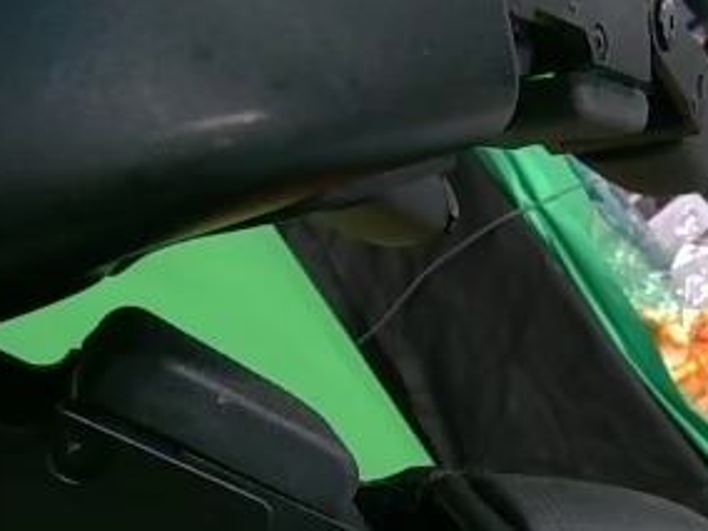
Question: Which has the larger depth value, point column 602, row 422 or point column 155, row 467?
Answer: Of point column 602, row 422 and point column 155, row 467, the more remote from the camera is point column 602, row 422.

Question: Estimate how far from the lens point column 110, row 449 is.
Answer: The distance from the camera to point column 110, row 449 comes out to 7.4 cm.

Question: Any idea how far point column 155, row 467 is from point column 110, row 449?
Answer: The actual distance between point column 155, row 467 and point column 110, row 449 is close to 0.3 cm.

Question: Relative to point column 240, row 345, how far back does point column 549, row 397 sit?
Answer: Taking point column 240, row 345 as the reference, point column 549, row 397 is farther away by 39.3 cm.

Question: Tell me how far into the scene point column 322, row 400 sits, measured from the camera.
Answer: From the lens, point column 322, row 400 is about 60.2 cm away.

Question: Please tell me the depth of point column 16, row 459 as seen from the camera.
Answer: The estimated depth of point column 16, row 459 from the camera is 7.4 cm.

